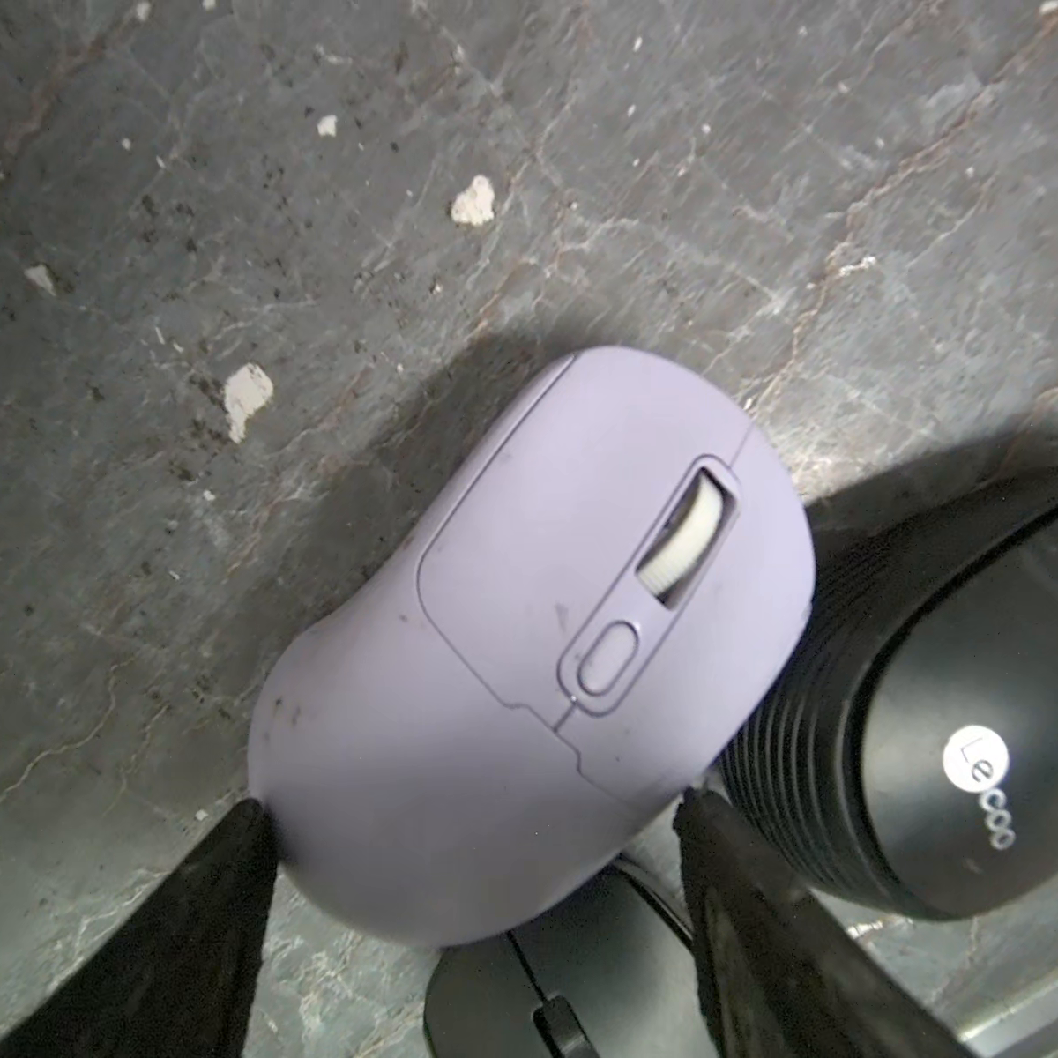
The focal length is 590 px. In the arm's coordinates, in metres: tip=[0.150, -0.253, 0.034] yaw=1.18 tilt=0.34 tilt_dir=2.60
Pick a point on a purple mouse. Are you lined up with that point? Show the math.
Purple mouse: pixel (490, 718)
Where the gripper would land: (480, 841)
Error right in the image ≈ 0.001 m
Error up in the image ≈ 0.026 m
Image right, in the arm's axes = (cos(yaw), sin(yaw)) = (cos(1.18), sin(1.18)) = (0.381, 0.925)
Image up, in the arm's axes = (-sin(yaw), cos(yaw)) = (-0.925, 0.381)
Move = error right × image right + error up × image up = 0.001 × (0.381, 0.925) + 0.026 × (-0.925, 0.381) = (-0.024, 0.011) m
Goal = tip + move = (0.150, -0.253) + (-0.024, 0.011) = (0.126, -0.242) m
Length of the move = √((-0.024)² + 0.011²) = 0.026 m
Lined up (within 0.02 m)? 0.026 ≥ 0.02, so no
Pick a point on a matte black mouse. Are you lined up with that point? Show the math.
Matte black mouse: pixel (578, 986)
Where the gripper would land: (480, 841)
Error right in the image ≈ 0.017 m
Error up in the image ≈ -0.030 m
Image right, in the arm's axes = (cos(yaw), sin(yaw)) = (cos(1.18), sin(1.18)) = (0.381, 0.925)
Image up, in the arm's axes = (-sin(yaw), cos(yaw)) = (-0.925, 0.381)
Move = error right × image right + error up × image up = 0.017 × (0.381, 0.925) + (-0.030) × (-0.925, 0.381) = (0.034, 0.004) m
Goal = tip + move = (0.150, -0.253) + (0.034, 0.004) = (0.184, -0.249) m
Length of the move = √(0.034² + 0.004²) = 0.034 m
Lined up (within 0.02 m)? 0.034 ≥ 0.02, so no
